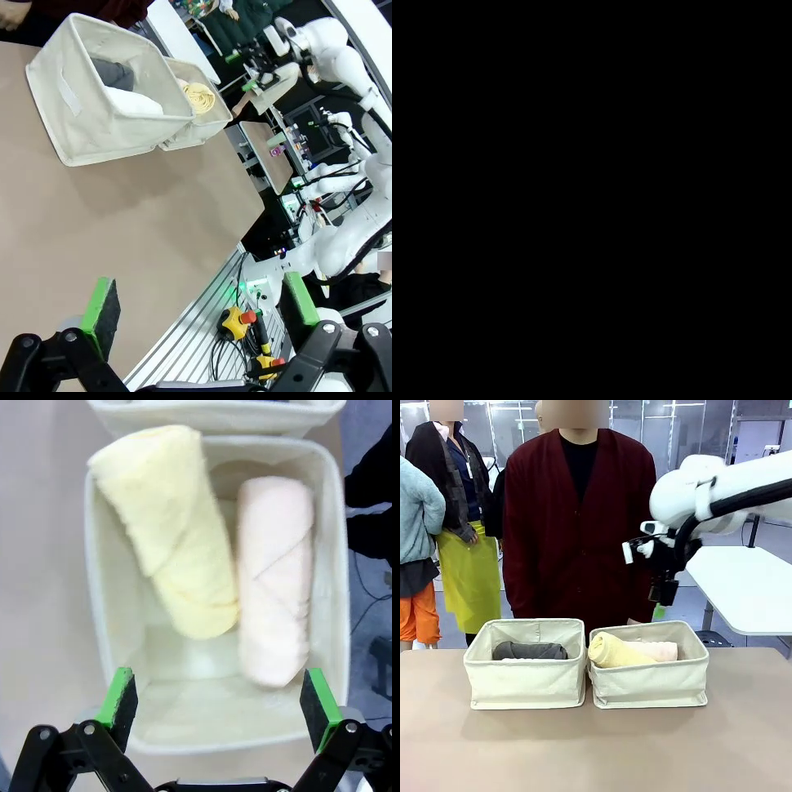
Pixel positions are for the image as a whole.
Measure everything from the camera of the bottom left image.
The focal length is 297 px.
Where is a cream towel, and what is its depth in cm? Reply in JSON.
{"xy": [273, 571], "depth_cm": 27.4}
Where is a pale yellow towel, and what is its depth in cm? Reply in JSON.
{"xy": [171, 522], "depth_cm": 20.4}
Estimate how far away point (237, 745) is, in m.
0.26
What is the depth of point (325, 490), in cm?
25.5
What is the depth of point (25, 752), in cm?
7.1
